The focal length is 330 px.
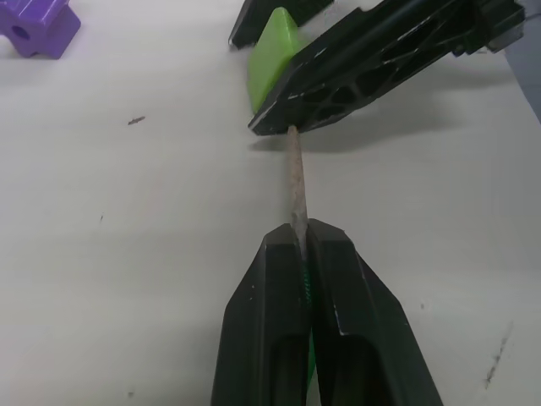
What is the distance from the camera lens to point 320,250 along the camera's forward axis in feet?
0.25

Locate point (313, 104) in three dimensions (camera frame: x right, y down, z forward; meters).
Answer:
(0.015, -0.034, 0.116)

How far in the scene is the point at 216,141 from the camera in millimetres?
131

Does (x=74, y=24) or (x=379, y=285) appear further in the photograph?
(x=74, y=24)

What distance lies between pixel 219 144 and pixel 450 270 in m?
0.09

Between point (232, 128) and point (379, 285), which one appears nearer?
point (379, 285)

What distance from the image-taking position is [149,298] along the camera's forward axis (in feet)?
0.33

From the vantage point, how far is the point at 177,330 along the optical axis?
95mm

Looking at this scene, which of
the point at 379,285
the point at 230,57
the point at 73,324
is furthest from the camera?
the point at 230,57

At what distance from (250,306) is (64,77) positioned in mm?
159

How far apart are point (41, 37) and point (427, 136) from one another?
7.05 inches

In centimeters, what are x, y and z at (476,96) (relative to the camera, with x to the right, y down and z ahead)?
(8.5, -4.4, 13.6)

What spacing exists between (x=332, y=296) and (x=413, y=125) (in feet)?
0.30

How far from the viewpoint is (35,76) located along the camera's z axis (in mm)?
163

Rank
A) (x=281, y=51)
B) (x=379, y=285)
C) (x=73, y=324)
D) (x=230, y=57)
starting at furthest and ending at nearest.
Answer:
(x=230, y=57), (x=281, y=51), (x=73, y=324), (x=379, y=285)

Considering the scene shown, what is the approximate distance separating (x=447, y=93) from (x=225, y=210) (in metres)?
0.10

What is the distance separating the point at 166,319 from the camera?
0.10 meters

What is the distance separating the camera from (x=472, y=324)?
9.2 cm

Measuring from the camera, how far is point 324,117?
0.12 m

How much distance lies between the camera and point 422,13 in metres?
0.10

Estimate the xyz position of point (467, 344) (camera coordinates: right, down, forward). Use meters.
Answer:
(0.053, 0.039, 0.089)

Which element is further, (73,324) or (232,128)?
(232,128)
